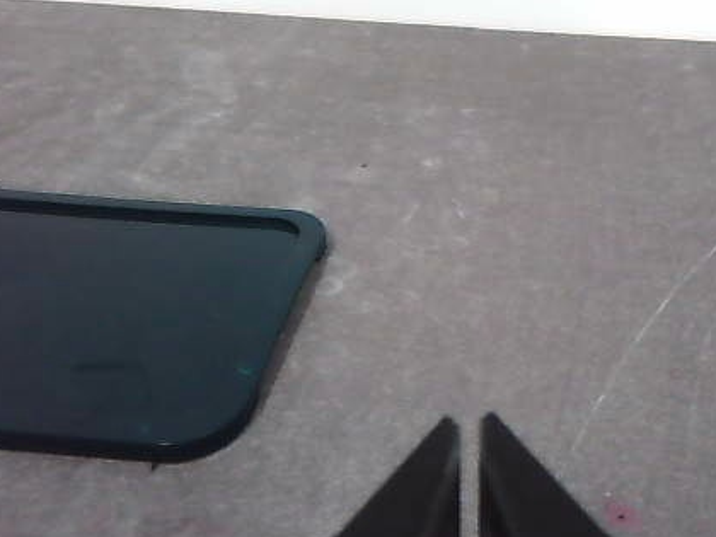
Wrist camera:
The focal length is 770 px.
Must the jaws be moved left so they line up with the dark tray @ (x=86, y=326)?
yes

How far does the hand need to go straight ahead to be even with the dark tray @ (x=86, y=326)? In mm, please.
184

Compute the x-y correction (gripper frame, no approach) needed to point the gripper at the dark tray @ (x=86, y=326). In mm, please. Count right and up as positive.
[-157, -70]

